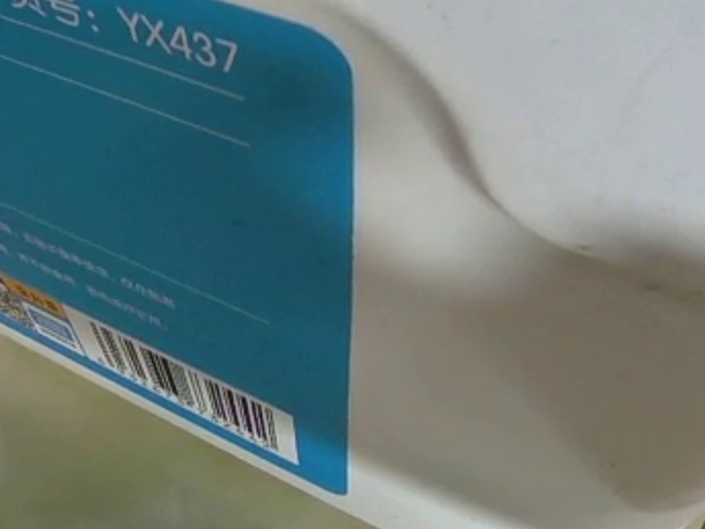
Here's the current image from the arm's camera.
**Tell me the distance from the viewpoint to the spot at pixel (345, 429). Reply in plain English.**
Its depth is about 121 millimetres.

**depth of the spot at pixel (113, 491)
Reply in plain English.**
It's about 162 millimetres away.

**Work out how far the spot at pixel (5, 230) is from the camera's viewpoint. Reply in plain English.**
About 128 millimetres.

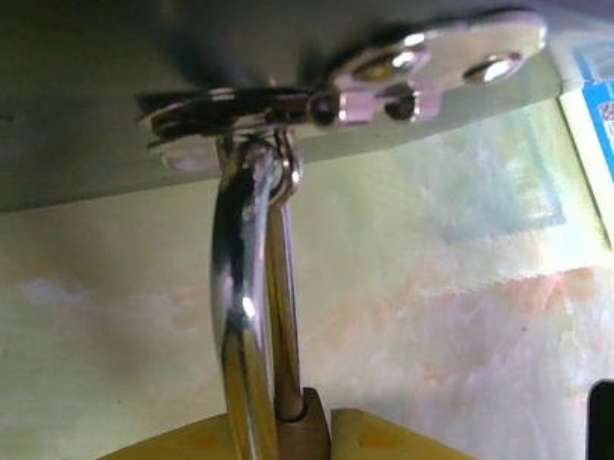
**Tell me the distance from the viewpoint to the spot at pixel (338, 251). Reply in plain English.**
Its depth is about 181 millimetres.

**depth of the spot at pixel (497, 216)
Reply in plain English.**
It's about 281 millimetres away.

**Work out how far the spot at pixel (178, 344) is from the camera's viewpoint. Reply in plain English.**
About 130 millimetres.

